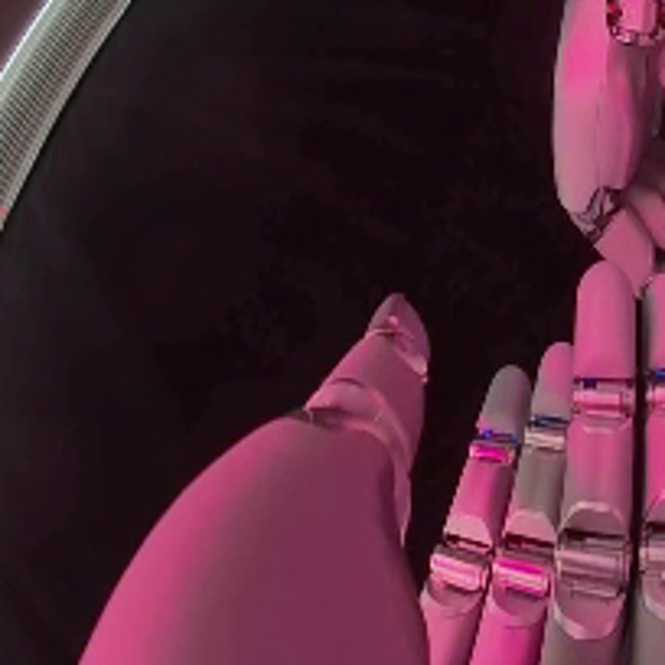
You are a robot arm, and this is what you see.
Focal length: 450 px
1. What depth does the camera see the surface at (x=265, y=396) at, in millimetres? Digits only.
688
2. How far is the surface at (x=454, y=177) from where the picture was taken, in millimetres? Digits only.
730
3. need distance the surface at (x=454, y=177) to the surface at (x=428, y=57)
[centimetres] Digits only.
25.0
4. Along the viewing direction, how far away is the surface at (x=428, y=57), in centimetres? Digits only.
82.7
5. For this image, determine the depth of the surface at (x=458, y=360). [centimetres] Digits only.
63.7
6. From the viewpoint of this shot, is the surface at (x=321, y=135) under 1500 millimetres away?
Yes.
